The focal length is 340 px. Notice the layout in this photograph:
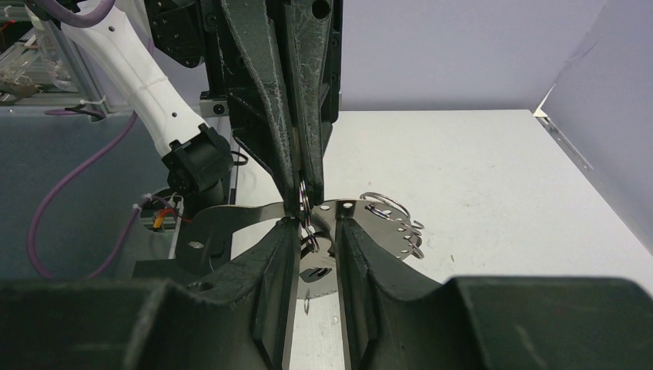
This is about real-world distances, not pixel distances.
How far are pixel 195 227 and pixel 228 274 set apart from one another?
46.0 cm

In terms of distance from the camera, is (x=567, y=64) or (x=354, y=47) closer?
(x=354, y=47)

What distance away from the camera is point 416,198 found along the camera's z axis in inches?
24.12

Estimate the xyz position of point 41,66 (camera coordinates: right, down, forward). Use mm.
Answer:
(-676, -281, 788)

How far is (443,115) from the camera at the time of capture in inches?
31.35

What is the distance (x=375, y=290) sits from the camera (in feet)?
0.236

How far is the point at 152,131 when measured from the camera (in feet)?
1.428

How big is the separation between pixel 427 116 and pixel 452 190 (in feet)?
0.759

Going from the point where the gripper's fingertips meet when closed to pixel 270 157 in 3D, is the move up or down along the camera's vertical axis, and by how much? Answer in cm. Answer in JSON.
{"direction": "up", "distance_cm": 3.0}

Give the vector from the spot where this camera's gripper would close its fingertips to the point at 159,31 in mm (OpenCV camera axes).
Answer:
(-132, -143, 122)

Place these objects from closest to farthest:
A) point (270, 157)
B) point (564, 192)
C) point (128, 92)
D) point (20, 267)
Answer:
1. point (270, 157)
2. point (128, 92)
3. point (20, 267)
4. point (564, 192)

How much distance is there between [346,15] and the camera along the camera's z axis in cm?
63.6

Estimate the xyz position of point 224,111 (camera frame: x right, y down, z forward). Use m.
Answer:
(-0.055, -0.040, 0.185)

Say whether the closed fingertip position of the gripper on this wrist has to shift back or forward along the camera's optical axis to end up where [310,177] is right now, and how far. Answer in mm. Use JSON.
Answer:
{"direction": "back", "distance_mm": 24}

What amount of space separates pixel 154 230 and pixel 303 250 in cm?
45.6

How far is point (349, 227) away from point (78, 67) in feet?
2.375

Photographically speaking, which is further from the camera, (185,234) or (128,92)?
(185,234)

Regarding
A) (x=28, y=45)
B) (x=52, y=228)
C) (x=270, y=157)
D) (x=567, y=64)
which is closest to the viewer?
(x=270, y=157)

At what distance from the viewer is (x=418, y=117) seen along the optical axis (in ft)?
2.567

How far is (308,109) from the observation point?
0.129m

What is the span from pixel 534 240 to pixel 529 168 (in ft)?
0.626

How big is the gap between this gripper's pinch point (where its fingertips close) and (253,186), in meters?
0.474

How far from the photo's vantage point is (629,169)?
0.647 metres

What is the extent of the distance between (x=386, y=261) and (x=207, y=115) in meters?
0.135

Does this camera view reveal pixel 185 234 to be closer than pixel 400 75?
Yes

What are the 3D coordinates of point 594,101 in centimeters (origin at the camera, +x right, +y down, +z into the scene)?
(58.2, -17.9, 70.9)

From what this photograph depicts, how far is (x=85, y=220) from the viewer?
0.528 meters
